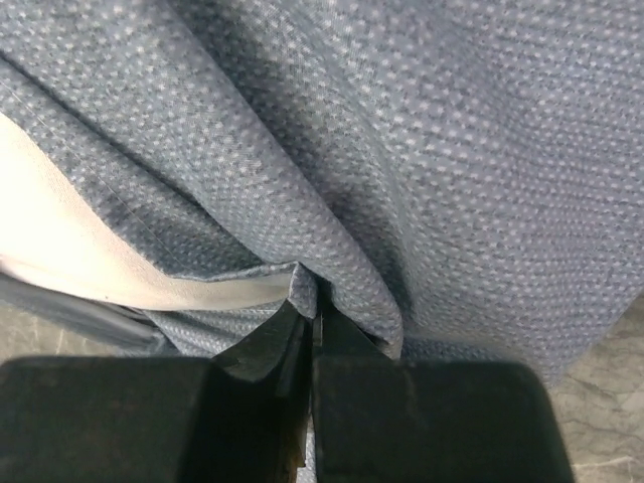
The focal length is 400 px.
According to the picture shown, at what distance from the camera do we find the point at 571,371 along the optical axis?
7.57 inches

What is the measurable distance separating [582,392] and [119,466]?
0.221 metres

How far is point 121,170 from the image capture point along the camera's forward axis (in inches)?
4.97

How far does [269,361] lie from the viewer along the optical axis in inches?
2.92

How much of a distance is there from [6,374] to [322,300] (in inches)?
3.41

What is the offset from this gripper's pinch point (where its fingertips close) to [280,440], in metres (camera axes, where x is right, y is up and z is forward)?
(-0.002, -0.012, -0.090)

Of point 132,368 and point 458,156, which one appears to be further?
point 458,156

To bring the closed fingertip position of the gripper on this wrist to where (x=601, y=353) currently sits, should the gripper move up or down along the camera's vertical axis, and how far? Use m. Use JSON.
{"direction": "down", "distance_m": 0.036}

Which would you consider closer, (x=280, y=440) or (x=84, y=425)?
(x=84, y=425)

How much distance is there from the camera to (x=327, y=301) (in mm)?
115

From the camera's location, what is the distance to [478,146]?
93 mm

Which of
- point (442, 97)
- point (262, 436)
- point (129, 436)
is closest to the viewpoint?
point (129, 436)

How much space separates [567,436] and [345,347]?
0.585 ft

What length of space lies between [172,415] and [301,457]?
0.166ft

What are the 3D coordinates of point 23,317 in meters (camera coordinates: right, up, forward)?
(-0.304, -0.077, 0.387)

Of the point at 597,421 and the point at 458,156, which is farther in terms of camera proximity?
the point at 597,421

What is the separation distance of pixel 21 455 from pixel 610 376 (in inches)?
8.90

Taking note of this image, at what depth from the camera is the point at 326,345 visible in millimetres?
85

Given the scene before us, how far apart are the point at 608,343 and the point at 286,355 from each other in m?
0.176

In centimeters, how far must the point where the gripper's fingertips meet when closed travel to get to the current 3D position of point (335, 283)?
3.0

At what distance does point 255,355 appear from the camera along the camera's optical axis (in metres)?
0.078

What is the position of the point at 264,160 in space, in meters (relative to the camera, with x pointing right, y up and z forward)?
(-0.017, 0.021, 0.104)

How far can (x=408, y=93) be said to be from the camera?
0.088 m

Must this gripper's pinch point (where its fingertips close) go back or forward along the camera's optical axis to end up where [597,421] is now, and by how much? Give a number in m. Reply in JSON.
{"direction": "forward", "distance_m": 0.041}

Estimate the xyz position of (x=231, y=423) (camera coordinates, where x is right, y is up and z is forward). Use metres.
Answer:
(-0.011, -0.020, 0.042)

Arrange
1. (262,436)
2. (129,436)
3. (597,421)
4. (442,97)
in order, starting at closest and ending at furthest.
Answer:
(129,436)
(262,436)
(442,97)
(597,421)

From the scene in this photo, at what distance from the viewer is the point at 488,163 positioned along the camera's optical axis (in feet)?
0.310
